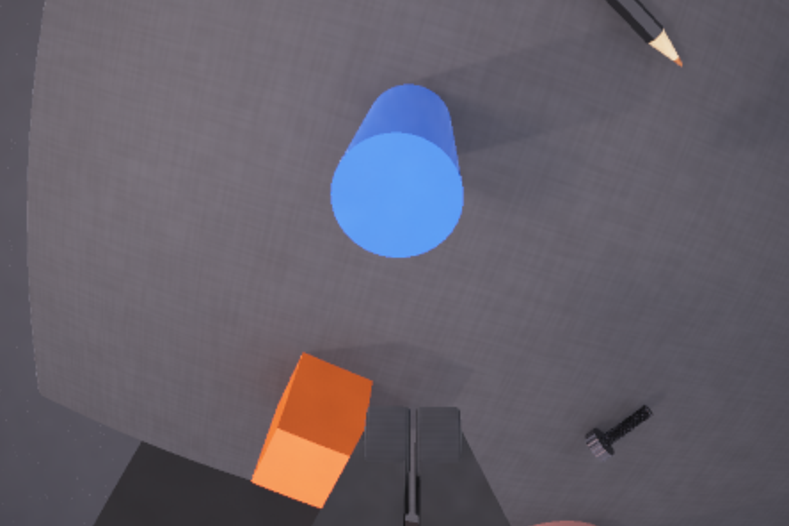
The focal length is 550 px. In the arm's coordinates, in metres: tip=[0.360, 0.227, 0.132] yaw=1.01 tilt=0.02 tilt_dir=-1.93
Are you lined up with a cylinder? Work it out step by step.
Cylinder: pixel (400, 176)
Going straight down, the gripper lands at: (422, 204)
Gap right in the picture ≈ -0.005 m
Gap up in the picture ≈ 0.040 m
Picture right, in the arm's axes = (cos(yaw), sin(yaw)) = (cos(1.01), sin(1.01)) = (0.532, 0.847)
Picture up, in the arm's axes = (-sin(yaw), cos(yaw)) = (-0.847, 0.532)
Move = gap right * picture right + gap up * picture up = -0.005 * (0.532, 0.847) + 0.040 * (-0.847, 0.532) = (-0.037, 0.017) m
Goal = tip + move = (0.360, 0.227) + (-0.037, 0.017) = (0.323, 0.244) m
Length of the move = sqrt((-0.037)^2 + 0.017^2) = 0.041 m
Lined up (within 0.02 m)? 0.041 >= 0.02, so no
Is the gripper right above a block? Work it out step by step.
Block: pixel (313, 430)
Going straight down, the gripper lands at: (422, 204)
Gap right in the picture ≈ -0.045 m
Gap up in the picture ≈ -0.087 m
Picture right, in the arm's axes = (cos(yaw), sin(yaw)) = (cos(1.01), sin(1.01)) = (0.532, 0.847)
Picture up, in the arm's axes = (-sin(yaw), cos(yaw)) = (-0.847, 0.532)
Move = gap right * picture right + gap up * picture up = -0.045 * (0.532, 0.847) + (-0.087) * (-0.847, 0.532) = (0.050, -0.084) m
Goal = tip + move = (0.360, 0.227) + (0.050, -0.084) = (0.410, 0.143) m
Length of the move = sqrt(0.050^2 + (-0.084)^2) = 0.098 m
Lined up (within 0.02 m)? 0.098 >= 0.02, so no
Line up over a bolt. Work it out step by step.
Bolt: pixel (605, 439)
Going straight down, the gripper lands at: (422, 204)
Gap right in the picture ≈ 0.100 m
Gap up in the picture ≈ -0.132 m
Picture right, in the arm's axes = (cos(yaw), sin(yaw)) = (cos(1.01), sin(1.01)) = (0.532, 0.847)
Picture up, in the arm's axes = (-sin(yaw), cos(yaw)) = (-0.847, 0.532)
Move = gap right * picture right + gap up * picture up = 0.100 * (0.532, 0.847) + (-0.132) * (-0.847, 0.532) = (0.165, 0.014) m
Goal = tip + move = (0.360, 0.227) + (0.165, 0.014) = (0.525, 0.241) m
Length of the move = sqrt(0.165^2 + 0.014^2) = 0.166 m
Lined up already (within 0.02 m)? 0.166 >= 0.02, so no
